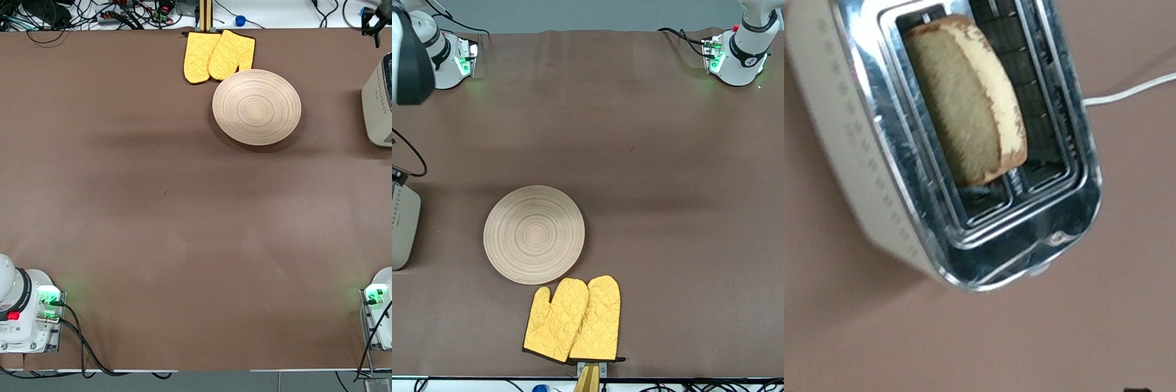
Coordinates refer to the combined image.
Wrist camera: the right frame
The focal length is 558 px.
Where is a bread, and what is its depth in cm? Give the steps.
Position in the image: (969, 118)
Opposite edges: (942, 18), (997, 177)
Size in the image = √((997 - 942)² + (177 - 18)²) = 168 px
Physical size ≈ 10.0 cm
Distance from the camera = focal length × physical size / size in the image = 558 × 10.0 / 168 = 33.2 cm
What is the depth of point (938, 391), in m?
0.571
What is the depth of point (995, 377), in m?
0.605
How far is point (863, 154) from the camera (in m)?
0.377
